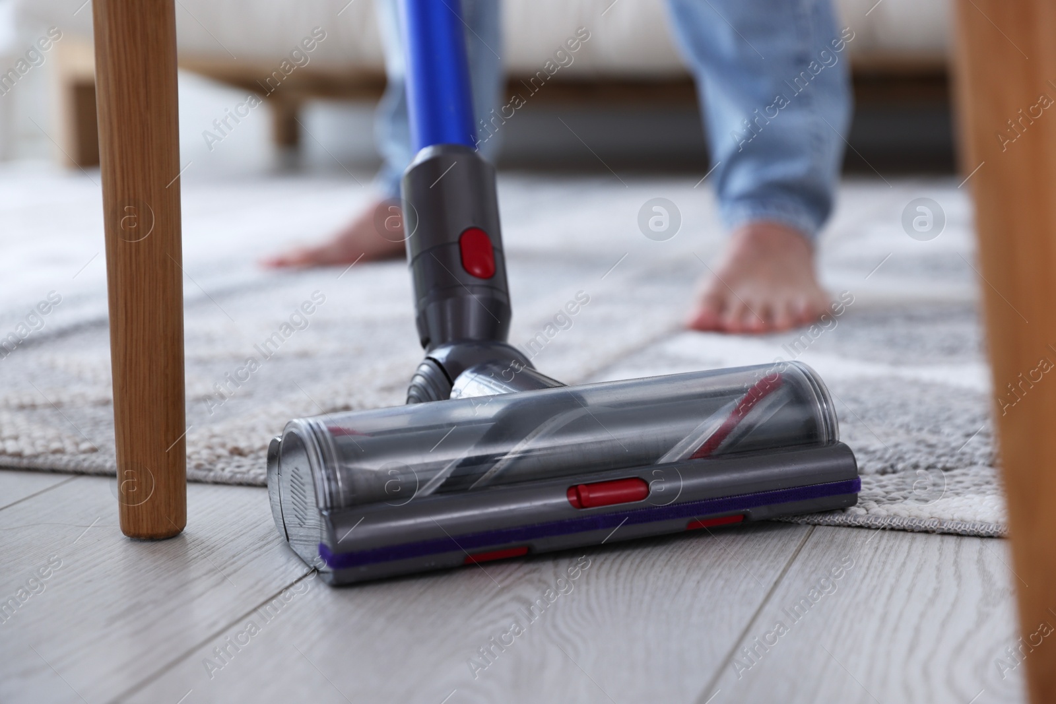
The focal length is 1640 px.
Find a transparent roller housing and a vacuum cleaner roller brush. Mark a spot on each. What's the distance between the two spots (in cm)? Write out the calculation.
Transparent roller housing: pixel (552, 434), depth ≈ 69.3 cm
Vacuum cleaner roller brush: pixel (556, 468), depth ≈ 69.0 cm
Difference across the image ≈ 1.4 cm
Depth difference = 69.3 − 69.0 = 0.3 cm
Straight-line distance = √(difference across the image² + depth difference²) = √(1.4² + 0.3²) = 1.4 cm
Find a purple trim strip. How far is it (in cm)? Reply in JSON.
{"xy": [585, 524], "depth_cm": 68.8}
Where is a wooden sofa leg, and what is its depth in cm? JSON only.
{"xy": [75, 103], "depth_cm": 241.9}
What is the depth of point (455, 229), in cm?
80.4
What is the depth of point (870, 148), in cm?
237.0
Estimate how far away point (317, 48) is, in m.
2.090
